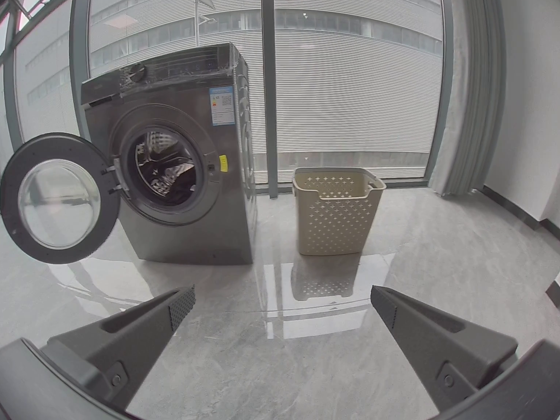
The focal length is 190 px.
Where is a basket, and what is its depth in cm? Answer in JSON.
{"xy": [337, 199], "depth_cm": 70.1}
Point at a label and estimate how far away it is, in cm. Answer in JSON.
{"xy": [222, 94], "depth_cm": 48.9}
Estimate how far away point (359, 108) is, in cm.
121.8
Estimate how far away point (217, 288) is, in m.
0.69
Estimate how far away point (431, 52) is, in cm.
100.7
